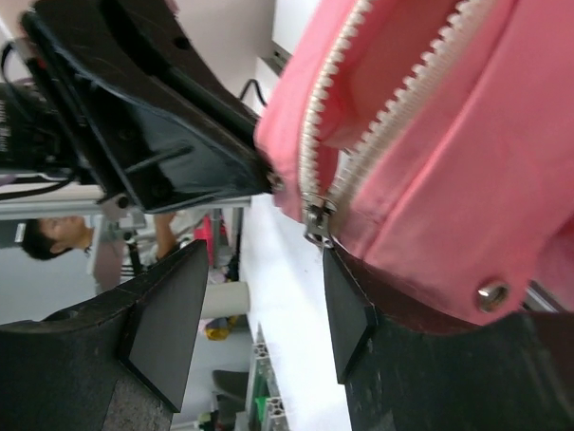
Input: If I poke the right side of the metal zipper slider at [317, 223], as seen in the image, does it move closer to the metal snap at [489, 294]?
Output: no
Input: With the camera turned upside down around its lens axis, which side of the metal zipper slider at [317, 223] would the metal snap at [489, 294] be on, right or left?
Output: left
